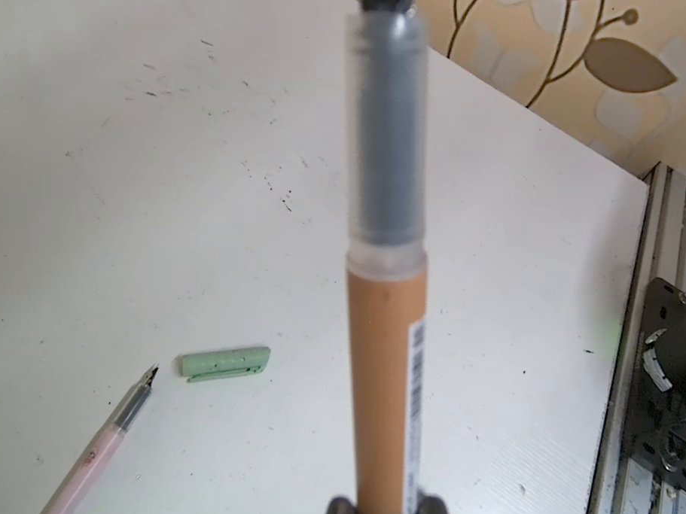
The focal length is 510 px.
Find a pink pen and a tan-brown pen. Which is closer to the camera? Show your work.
Pink pen: at (95, 458), depth ≈ 29.0 cm
Tan-brown pen: at (385, 35), depth ≈ 5.9 cm
Compare the depths: 5.9 < 29.0
Closer: tan-brown pen
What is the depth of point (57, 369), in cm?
31.7
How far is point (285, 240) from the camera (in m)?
0.425
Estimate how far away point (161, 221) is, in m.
0.399
